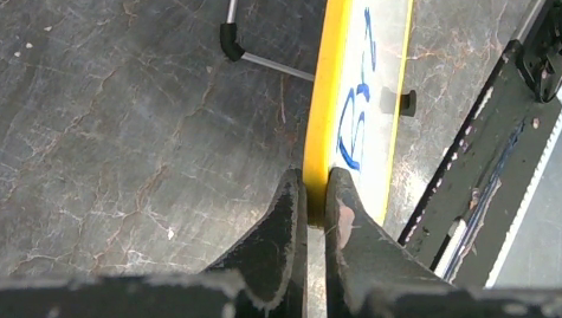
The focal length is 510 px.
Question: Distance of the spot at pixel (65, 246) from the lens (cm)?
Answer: It's about 28.9 cm away.

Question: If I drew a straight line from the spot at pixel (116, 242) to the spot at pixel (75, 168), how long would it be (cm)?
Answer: About 4.8 cm apart.

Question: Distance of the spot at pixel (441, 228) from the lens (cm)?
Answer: Looks like 45.9 cm.

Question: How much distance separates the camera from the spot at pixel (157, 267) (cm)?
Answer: Roughly 31.7 cm from the viewpoint.

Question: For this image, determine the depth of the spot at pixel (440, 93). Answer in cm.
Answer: Depth: 46.0 cm.

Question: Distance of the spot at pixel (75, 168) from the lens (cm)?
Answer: Close to 29.1 cm.

